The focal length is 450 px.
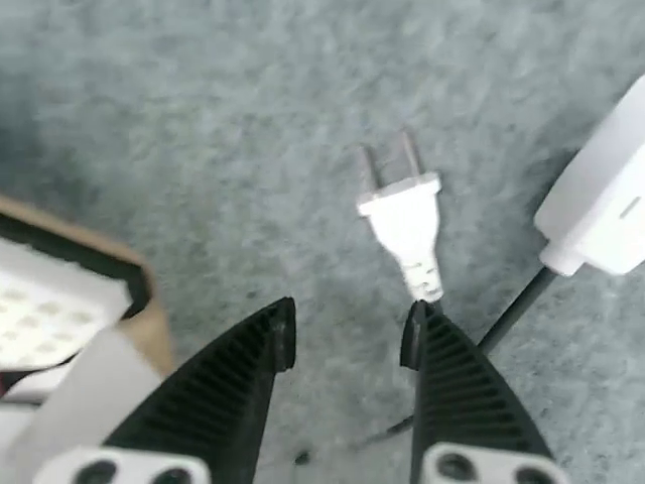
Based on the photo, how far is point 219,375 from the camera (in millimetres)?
100

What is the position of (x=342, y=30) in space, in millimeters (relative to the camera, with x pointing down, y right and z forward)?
(-56, 3, 120)

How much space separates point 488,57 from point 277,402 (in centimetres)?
13.9

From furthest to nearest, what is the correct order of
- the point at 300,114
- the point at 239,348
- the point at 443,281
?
the point at 443,281, the point at 300,114, the point at 239,348

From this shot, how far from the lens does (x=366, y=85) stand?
0.126 m

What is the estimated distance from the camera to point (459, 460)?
7.4 cm

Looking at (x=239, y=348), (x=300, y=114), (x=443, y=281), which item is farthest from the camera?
(x=443, y=281)

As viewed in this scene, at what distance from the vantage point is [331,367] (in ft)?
0.555

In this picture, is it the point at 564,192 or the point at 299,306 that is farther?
the point at 299,306

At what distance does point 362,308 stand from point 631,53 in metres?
0.108

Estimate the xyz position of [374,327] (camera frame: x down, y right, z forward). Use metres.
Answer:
(0.030, 0.015, 0.161)

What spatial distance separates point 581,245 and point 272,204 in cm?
9.1

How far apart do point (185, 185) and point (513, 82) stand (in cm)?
9.9

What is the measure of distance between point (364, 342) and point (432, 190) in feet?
0.203

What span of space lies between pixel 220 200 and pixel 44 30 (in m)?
0.064

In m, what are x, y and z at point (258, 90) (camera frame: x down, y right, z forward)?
(-0.042, -0.020, 0.127)

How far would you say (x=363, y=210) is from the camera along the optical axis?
139 mm

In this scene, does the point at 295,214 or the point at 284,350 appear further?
the point at 295,214

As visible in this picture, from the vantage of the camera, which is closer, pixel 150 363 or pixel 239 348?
pixel 239 348

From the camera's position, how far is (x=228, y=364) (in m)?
0.104

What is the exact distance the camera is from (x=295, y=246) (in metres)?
0.148

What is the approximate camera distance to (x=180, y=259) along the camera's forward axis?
0.150m

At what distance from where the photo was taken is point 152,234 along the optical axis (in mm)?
146
